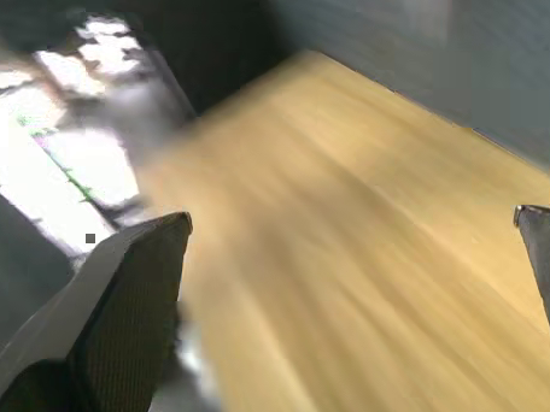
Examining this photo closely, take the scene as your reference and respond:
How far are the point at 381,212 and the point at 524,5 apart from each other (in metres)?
0.175

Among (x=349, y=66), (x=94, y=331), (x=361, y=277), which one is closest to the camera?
(x=94, y=331)

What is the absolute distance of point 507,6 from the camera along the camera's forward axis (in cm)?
27.6

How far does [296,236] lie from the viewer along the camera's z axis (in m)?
0.392

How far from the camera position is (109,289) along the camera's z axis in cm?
7.3

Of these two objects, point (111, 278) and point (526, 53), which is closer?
point (111, 278)

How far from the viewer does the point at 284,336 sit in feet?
1.092

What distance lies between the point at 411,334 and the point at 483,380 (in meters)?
0.049

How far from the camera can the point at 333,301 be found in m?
0.335

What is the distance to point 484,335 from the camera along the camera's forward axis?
27.3cm

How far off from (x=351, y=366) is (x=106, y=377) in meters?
0.250

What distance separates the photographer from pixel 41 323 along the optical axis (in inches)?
2.72

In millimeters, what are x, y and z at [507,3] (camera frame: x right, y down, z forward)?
(141, -124, 274)

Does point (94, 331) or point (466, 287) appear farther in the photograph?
point (466, 287)

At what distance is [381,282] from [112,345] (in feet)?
0.907

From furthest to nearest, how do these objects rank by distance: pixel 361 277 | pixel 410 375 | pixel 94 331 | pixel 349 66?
pixel 349 66 → pixel 361 277 → pixel 410 375 → pixel 94 331

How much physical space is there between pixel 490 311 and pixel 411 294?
5.0cm

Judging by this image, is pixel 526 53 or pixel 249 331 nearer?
pixel 526 53

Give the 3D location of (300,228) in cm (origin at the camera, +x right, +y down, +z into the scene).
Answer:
(2.2, 1.8, 39.7)

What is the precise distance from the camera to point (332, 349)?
310 millimetres

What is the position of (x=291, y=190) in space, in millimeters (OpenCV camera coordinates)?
(15, -14, 434)

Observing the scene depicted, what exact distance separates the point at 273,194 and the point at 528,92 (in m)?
0.230

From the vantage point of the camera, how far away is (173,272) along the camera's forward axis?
9.8cm
